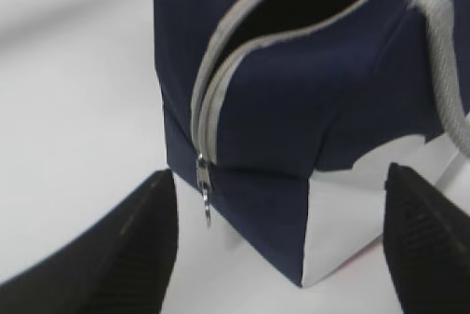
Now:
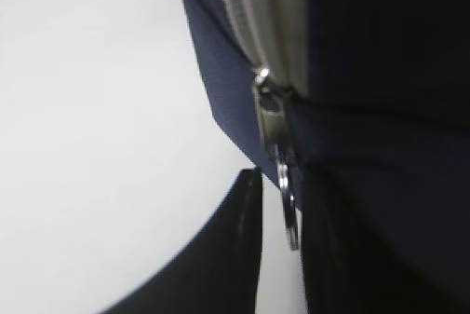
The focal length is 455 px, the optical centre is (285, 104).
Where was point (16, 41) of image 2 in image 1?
[14, 94]
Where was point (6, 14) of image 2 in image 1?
[0, 72]
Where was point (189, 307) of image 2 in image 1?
on the gripper
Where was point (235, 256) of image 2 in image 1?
on the gripper
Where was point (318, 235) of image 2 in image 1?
on the gripper
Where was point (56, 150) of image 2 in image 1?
[60, 174]
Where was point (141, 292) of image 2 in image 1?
on the gripper
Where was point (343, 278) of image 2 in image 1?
on the gripper
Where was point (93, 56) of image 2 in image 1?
[78, 107]
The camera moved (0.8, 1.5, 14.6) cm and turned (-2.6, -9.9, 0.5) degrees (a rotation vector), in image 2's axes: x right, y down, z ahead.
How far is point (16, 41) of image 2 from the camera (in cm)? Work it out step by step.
In image 1: (14, 94)
Lens distortion: small
With the camera's turn undone = (14, 94) rotated by (2.6, 9.9, -0.5) degrees = (111, 77)
Shift in x = 111 − 16 = 95 px
Pixels from centre = 111 − 285 = -174 px
Depth = (focal length × move right − pixels from centre × move ahead) ÷ shift = (455 × 0.8 − (-174) × 14.6) ÷ 95 = (364 − (-2540.4)) ÷ 95 = 2904.4 ÷ 95 = 30.6 cm
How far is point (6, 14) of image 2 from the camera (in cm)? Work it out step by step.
In image 1: (0, 72)
Lens distortion: small
With the camera's turn undone = (0, 72) rotated by (2.6, 9.9, -0.5) degrees = (99, 57)
Shift in x = 99 − 6 = 93 px
Pixels from centre = 99 − 285 = -186 px
Depth = (focal length × move right − pixels from centre × move ahead) ÷ shift = (455 × 0.8 − (-186) × 14.6) ÷ 93 = (364 − (-2715.6)) ÷ 93 = 3079.6 ÷ 93 = 33.1 cm
